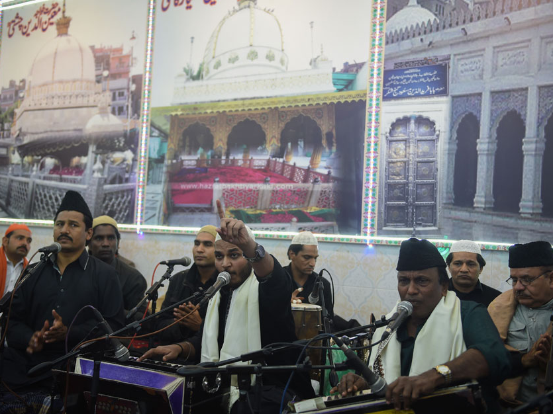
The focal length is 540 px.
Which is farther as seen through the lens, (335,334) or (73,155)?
(73,155)

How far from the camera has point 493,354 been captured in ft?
6.77

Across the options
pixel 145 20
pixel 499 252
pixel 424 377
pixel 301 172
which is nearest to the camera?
pixel 424 377

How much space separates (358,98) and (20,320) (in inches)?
154

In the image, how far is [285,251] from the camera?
232 inches

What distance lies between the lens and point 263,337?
2894 millimetres

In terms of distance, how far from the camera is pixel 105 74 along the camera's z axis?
7.40 meters

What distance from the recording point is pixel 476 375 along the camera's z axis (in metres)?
2.03

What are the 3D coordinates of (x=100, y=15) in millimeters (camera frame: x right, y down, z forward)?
(-2474, -2703, 7546)

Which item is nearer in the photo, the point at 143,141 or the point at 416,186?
the point at 416,186

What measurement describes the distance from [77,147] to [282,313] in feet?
18.8

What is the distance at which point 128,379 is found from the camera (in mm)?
2238

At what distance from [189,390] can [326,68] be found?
4527 mm

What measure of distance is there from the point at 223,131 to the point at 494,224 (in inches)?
128

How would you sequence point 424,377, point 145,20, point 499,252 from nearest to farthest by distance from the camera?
point 424,377 < point 499,252 < point 145,20

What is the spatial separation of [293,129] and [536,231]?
2.74m

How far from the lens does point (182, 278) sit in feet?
14.1

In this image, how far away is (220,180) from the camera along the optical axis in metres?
6.43

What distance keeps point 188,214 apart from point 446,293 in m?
4.55

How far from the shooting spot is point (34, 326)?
3324mm

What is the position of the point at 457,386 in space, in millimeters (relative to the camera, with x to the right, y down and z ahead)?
(632, 628, 1878)

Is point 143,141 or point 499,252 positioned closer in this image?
point 499,252

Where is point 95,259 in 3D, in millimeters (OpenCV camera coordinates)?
(-1198, 347, 3533)
